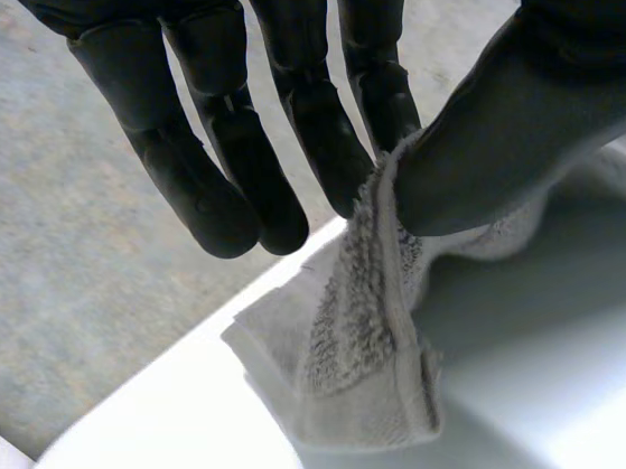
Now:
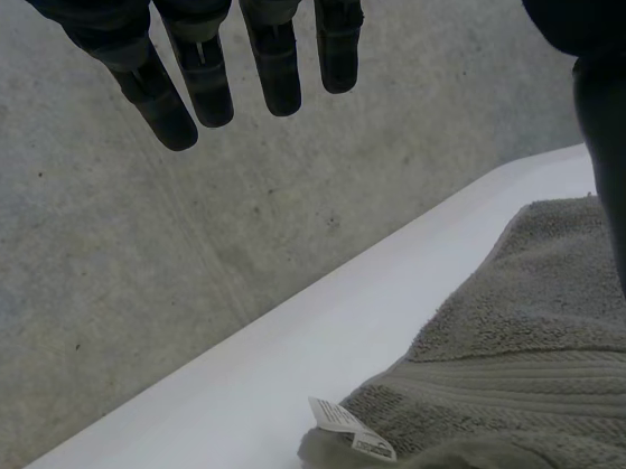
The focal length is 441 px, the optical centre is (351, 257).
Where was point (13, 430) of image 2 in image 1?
[173, 301]
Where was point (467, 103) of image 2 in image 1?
out of view
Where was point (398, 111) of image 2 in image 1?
out of view
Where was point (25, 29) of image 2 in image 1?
out of view
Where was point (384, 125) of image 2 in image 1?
out of view
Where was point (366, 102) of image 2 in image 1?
out of view
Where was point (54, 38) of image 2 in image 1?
out of view
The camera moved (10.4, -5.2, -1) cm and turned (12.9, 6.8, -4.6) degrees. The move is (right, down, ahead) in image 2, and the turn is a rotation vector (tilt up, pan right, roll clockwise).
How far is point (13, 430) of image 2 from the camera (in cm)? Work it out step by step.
In image 1: (173, 301)
Lens distortion: small
Corrected for the turn = (173, 301) rotated by (-12.9, -6.8, 4.6) degrees = (91, 393)
Shift in x = 91 - 13 = 78 px
Pixels from centre = 91 - 351 = -260 px
Depth = (focal length · move right - pixels from centre · move ahead) / shift = (441 · 10.4 - (-260) · (-1)) / 78 = (4586.4 - 260) / 78 = 4326.4 / 78 = 55.5 cm
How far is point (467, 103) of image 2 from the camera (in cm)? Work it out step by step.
In image 1: out of view, so can't triangulate
Depth ≈ 92.4 cm
